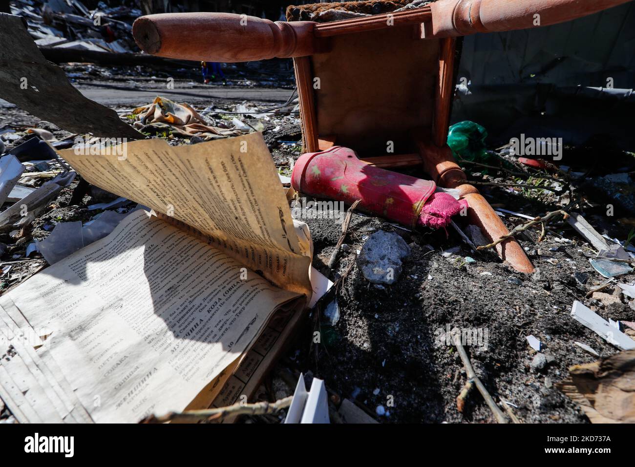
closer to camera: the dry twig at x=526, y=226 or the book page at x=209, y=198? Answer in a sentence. Out of the dry twig at x=526, y=226 and the book page at x=209, y=198, closest to the camera is the book page.
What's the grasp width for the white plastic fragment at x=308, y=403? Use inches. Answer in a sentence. For the white plastic fragment at x=308, y=403, the width is 1.3 inches.
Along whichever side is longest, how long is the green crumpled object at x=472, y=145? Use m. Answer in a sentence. The true length of the green crumpled object at x=472, y=145, not its pixel size, is 0.134 metres.
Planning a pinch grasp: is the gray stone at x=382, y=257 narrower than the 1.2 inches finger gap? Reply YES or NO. NO
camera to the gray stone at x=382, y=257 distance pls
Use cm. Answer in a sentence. The distance between the lens and the gray stone at x=382, y=257 is 41.2 centimetres.
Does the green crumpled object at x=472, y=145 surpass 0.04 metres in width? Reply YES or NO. YES
